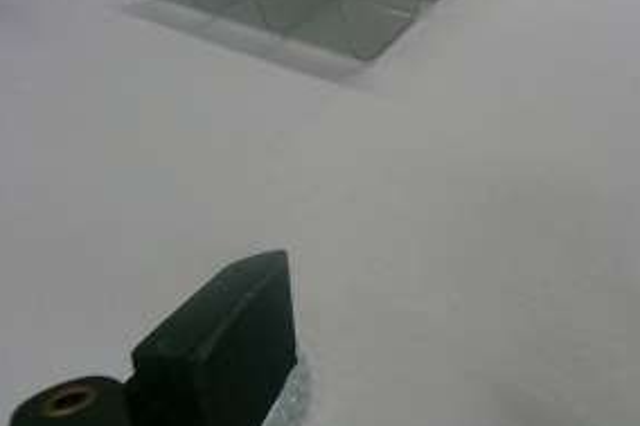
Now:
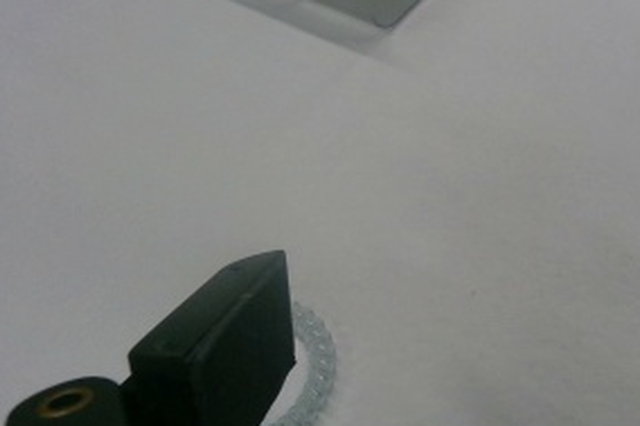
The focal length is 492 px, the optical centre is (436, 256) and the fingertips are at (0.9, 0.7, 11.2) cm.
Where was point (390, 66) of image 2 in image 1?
[372, 95]
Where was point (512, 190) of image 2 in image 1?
[495, 204]
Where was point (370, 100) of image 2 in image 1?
[351, 126]
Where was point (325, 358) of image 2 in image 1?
[298, 379]
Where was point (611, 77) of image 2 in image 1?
[594, 94]
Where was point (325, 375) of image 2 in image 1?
[298, 397]
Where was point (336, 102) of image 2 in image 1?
[318, 130]
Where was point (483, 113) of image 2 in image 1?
[464, 134]
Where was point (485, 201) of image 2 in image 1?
[467, 216]
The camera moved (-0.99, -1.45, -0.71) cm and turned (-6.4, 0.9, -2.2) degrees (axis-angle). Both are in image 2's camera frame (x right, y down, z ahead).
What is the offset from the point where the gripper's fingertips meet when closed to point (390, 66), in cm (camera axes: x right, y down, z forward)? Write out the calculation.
In image 1: (372, 95)
Lens distortion: small
With the camera's turn undone = (372, 95) rotated by (6.4, -0.9, 2.2) degrees = (369, 29)
Disparity in y = 29 − 66 = -37 px
Pixels from centre = 29 − 256 = -227 px
Depth = (focal length × move down − pixels from centre × move ahead) ÷ disparity = (492 × (-1.45) − (-227) × (-0.71)) ÷ (-37) = (-713.4 − 161.17) ÷ (-37) = -874.57 ÷ (-37) = 23.6 cm
Right of the camera = (x − centre x) × depth ÷ focal length = (390 − 436) × 23.6 ÷ 492 = -2.2 cm
Down from the camera = (y − centre y) × depth ÷ focal length = (66 − 256) × 23.6 ÷ 492 = -9.1 cm
From the fingertips = (right, down, depth) − fingertips = (-2.2, -9.1, 23.6) − (0.9, 0.7, 11.2) = (-3.1, -9.8, 12.4) cm
If I closed now, would that point be between the fingertips? no
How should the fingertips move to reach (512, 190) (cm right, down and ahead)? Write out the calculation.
In image 1: (495, 204)
Lens distortion: small
With the camera's turn undone = (495, 204) rotated by (6.4, -0.9, 2.2) degrees = (491, 150)
Disparity in y = 150 − 190 = -40 px
Pixels from centre = 150 − 256 = -106 px
Depth = (focal length × move down − pixels from centre × move ahead) ÷ disparity = (492 × (-1.45) − (-106) × (-0.71)) ÷ (-40) = (-713.4 − 75.26) ÷ (-40) = -788.66 ÷ (-40) = 19.7 cm
Right of the camera = (x − centre x) × depth ÷ focal length = (512 − 436) × 19.7 ÷ 492 = 3.0 cm
Down from the camera = (y − centre y) × depth ÷ focal length = (190 − 256) × 19.7 ÷ 492 = -2.6 cm
From the fingertips = (right, down, depth) − fingertips = (3.0, -2.6, 19.7) − (0.9, 0.7, 11.2) = (2.1, -3.3, 8.5) cm
If I closed now, would that point be between the fingertips? no
